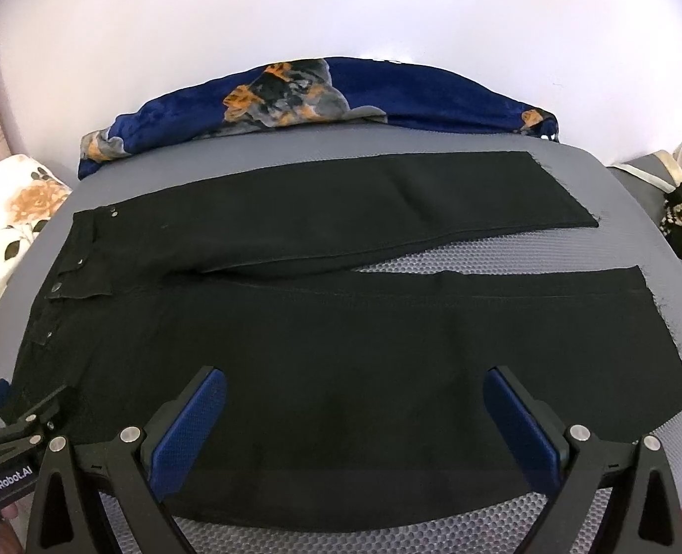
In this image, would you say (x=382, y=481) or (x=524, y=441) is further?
(x=382, y=481)

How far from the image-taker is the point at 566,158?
0.444 m

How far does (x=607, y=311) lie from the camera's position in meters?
0.224

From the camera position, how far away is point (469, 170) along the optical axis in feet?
1.275

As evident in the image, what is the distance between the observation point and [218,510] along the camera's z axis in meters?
0.147

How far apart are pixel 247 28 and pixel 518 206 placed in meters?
0.572

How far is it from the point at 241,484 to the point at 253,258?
0.192 meters

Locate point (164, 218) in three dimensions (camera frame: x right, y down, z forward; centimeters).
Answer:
(-22.9, -7.6, 34.5)

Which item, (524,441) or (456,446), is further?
(456,446)

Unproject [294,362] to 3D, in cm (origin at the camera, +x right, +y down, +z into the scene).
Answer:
(-3.5, 6.3, 22.0)

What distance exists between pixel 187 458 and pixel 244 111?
1.777ft

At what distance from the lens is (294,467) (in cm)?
17.0

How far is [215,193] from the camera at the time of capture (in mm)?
370

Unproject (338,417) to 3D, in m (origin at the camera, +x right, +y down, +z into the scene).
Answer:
(-0.002, 0.094, 0.192)

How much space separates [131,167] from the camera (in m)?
0.487

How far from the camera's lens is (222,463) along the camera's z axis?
0.557 feet

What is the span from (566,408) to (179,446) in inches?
9.83

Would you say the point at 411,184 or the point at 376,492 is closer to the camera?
the point at 376,492

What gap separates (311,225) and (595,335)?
12.10 inches

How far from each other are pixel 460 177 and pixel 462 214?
0.086m

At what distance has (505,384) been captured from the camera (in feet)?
0.287

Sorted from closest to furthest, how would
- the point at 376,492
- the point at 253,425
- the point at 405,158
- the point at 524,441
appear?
1. the point at 524,441
2. the point at 376,492
3. the point at 253,425
4. the point at 405,158

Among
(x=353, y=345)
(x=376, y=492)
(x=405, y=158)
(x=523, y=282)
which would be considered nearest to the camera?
(x=376, y=492)
